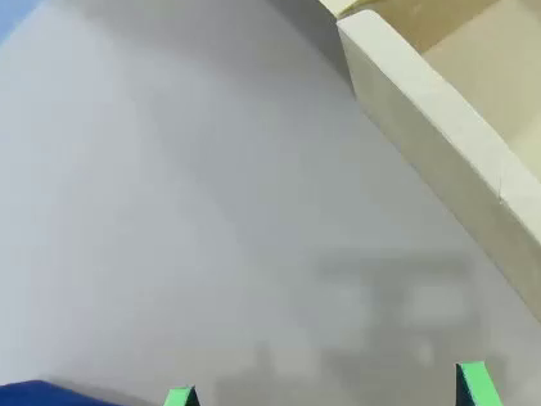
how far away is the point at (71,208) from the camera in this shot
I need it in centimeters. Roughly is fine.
About 30 cm from the camera.
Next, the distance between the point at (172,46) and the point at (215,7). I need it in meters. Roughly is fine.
Around 0.04 m.
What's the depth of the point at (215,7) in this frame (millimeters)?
Approximately 305 mm.
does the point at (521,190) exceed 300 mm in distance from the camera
no
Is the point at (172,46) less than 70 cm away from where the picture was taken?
yes
